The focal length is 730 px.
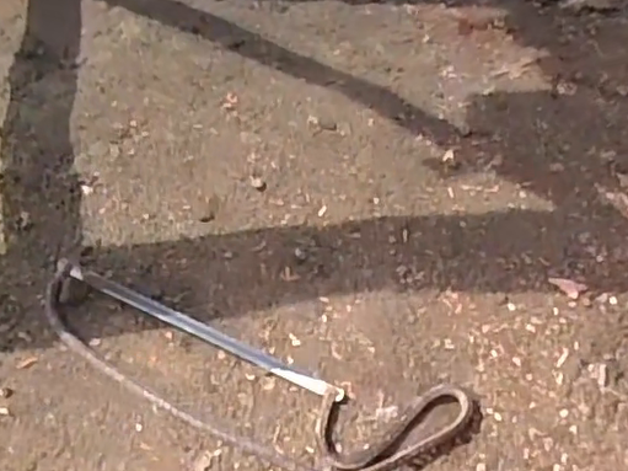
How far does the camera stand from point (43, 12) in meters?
1.004

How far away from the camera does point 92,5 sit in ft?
3.339

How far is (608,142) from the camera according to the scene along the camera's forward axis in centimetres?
95.6

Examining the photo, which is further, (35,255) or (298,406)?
(35,255)

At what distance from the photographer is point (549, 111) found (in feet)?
3.218

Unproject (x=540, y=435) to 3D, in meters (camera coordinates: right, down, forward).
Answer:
(0.212, 0.188, 0.684)

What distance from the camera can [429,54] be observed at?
102.4 centimetres

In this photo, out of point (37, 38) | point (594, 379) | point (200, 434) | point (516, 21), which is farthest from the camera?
point (516, 21)

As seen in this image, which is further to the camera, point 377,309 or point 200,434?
point 377,309

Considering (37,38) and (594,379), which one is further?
(37,38)

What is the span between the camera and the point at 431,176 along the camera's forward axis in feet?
2.864

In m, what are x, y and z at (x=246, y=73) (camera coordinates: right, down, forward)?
(-0.088, -0.211, 0.948)

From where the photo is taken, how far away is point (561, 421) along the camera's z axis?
2.284ft

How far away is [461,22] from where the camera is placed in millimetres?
1075

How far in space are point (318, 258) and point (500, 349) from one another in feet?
0.681

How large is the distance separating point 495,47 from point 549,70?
0.083 meters

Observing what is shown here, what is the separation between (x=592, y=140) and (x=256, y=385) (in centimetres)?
56.6

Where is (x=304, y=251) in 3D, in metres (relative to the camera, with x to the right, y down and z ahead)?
(-0.011, 0.017, 0.778)

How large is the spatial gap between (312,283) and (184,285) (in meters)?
0.131

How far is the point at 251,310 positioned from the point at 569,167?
0.455 metres

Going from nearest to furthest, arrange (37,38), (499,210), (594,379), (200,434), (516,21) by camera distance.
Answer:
1. (200,434)
2. (594,379)
3. (499,210)
4. (37,38)
5. (516,21)

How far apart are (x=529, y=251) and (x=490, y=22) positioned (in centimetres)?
42.4

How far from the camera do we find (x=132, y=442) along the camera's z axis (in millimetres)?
640
